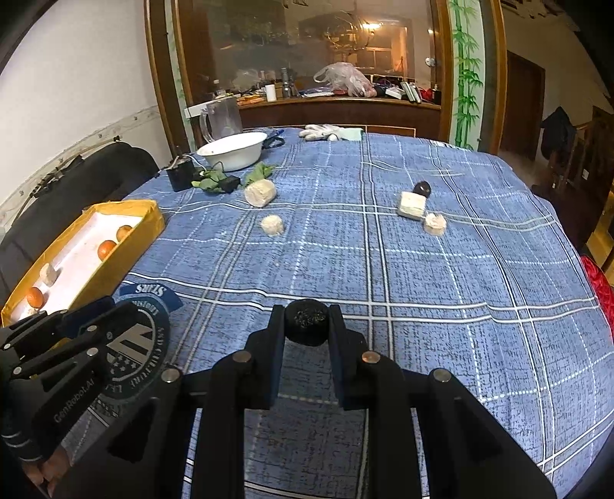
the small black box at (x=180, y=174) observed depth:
36.0 cm
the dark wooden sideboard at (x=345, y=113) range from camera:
73.1 cm
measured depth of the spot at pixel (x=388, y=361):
7.1 cm
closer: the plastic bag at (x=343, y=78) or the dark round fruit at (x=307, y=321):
the dark round fruit
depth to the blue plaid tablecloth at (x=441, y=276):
18.6 cm
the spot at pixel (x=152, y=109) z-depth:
106.1 cm
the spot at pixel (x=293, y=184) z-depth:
33.1 cm
